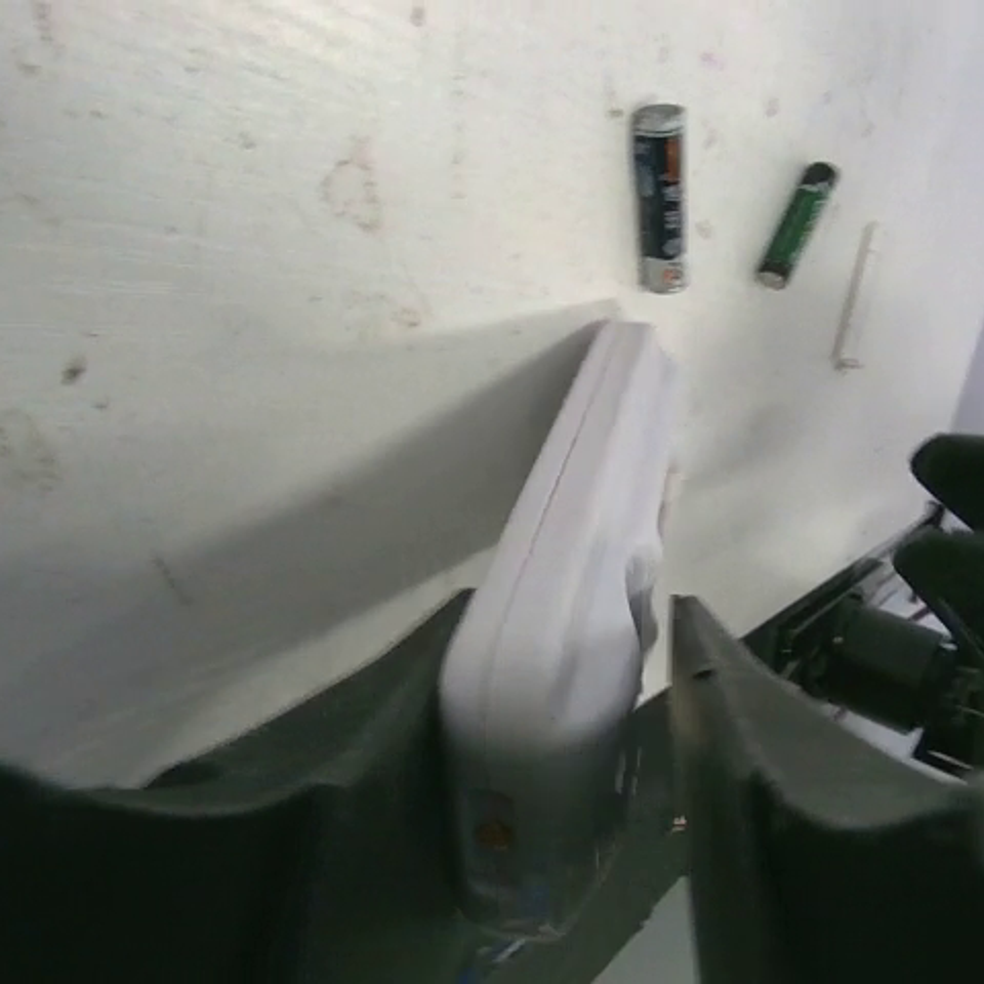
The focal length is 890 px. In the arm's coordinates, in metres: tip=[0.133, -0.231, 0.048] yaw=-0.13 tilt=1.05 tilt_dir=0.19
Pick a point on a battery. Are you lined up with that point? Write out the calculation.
Battery: pixel (816, 183)
Going straight down, the gripper lands at: (393, 526)
Offset right in the picture ≈ 0.185 m
Offset up in the picture ≈ 0.023 m
Picture right, in the arm's axes = (cos(yaw), sin(yaw)) = (cos(-0.13), sin(-0.13)) = (0.992, -0.130)
Picture up, in the arm's axes = (-sin(yaw), cos(yaw)) = (0.130, 0.992)
Move = offset right · picture right + offset up · picture up = 0.185 · (0.992, -0.130) + 0.023 · (0.130, 0.992) = (0.187, -0.001) m
Target = tip + move = (0.133, -0.231) + (0.187, -0.001) = (0.320, -0.232) m
Distance to move = √(0.187² + (-0.001)²) = 0.187 m
Lined up (within 0.02 m)? 0.187 ≥ 0.02, so no
